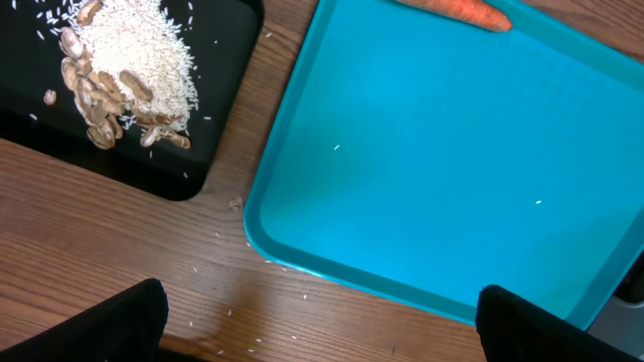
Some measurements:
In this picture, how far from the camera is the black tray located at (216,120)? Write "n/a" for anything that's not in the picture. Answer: Approximately 0.298 m.
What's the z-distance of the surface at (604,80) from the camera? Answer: The depth is 0.311 m.
